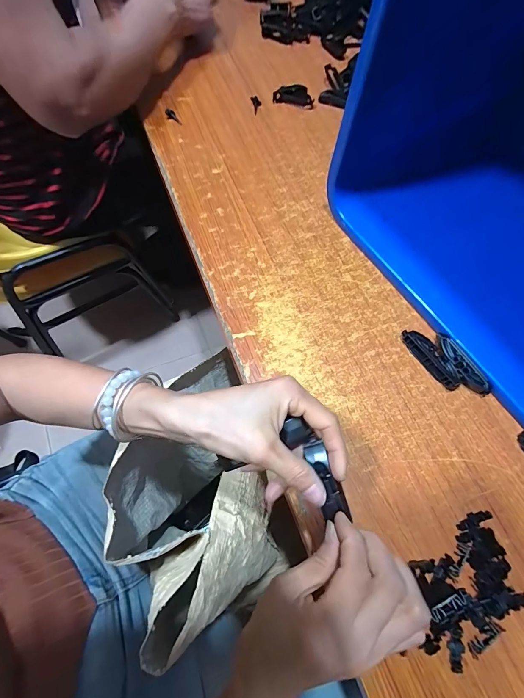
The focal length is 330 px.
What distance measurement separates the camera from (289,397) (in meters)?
0.216

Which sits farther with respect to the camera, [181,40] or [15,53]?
[181,40]

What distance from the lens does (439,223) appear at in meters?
0.513

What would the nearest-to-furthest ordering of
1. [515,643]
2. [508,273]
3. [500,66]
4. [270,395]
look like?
[270,395] → [515,643] → [500,66] → [508,273]

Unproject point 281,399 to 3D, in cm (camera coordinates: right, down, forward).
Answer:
(1.3, 3.6, 21.4)

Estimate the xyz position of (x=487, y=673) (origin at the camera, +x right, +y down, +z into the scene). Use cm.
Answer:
(19.2, 27.8, 25.1)

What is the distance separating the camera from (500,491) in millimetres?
318

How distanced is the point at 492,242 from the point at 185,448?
56.3 centimetres

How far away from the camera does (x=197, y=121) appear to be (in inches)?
21.20

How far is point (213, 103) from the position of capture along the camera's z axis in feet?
1.794

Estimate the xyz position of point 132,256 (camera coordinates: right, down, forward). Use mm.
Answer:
(-287, -197, 753)

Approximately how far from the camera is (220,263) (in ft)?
1.392

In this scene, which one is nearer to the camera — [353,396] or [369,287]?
[353,396]

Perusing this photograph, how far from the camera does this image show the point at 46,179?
552 millimetres

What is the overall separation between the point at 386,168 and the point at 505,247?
0.819 feet

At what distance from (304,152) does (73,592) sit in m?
0.614

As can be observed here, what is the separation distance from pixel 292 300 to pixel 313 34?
21.46 inches

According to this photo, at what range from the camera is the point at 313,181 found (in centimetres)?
49.4

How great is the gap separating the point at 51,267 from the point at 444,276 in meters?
0.738

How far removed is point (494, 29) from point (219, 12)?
52.1 centimetres

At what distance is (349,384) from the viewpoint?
362 mm

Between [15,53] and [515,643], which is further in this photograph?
[15,53]

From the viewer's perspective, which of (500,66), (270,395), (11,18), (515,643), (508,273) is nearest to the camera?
(270,395)
